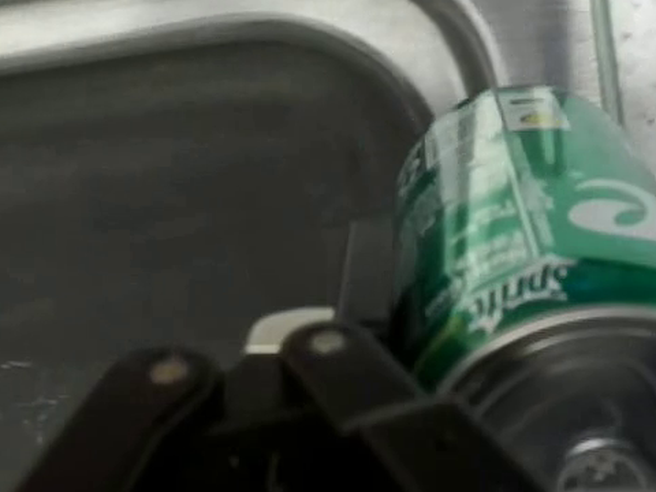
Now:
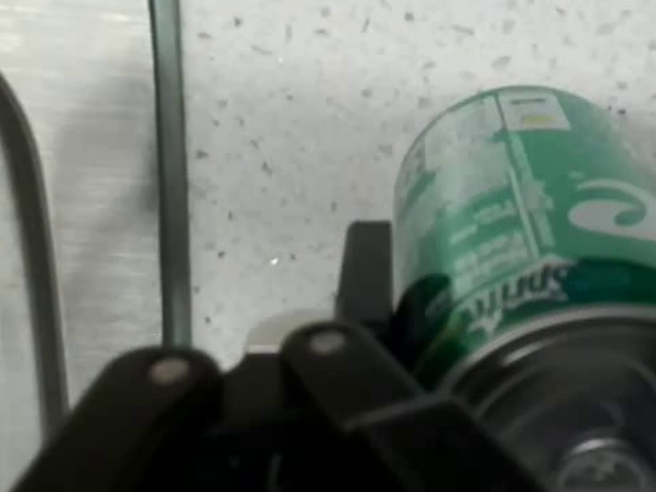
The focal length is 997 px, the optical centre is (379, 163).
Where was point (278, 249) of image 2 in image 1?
out of view
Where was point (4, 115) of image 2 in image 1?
[456, 37]
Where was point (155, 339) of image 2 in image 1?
hidden
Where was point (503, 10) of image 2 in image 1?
out of view
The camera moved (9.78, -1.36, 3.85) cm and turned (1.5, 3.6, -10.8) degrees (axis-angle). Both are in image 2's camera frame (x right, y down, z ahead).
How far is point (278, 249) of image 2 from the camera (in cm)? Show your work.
Same point in image 1: out of view, so can't triangulate
Depth by eye ≈ 24.5 cm
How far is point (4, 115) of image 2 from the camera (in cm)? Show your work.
Same point in image 1: (456, 37)
Lens distortion: small
With the camera's turn undone = (456, 37) rotated by (-1.5, -3.6, 10.8) degrees = (413, 74)
Parallax in x = 413 - 4 = 409 px
Pixels from centre = 413 - 379 = 34 px
Depth = (focal length · move right - pixels from centre · move ahead) / parallax = (997 · 9.78 - 34 · 3.85) / 409 = (9750.66 - 130.9) / 409 = 9619.76 / 409 = 23.5 cm
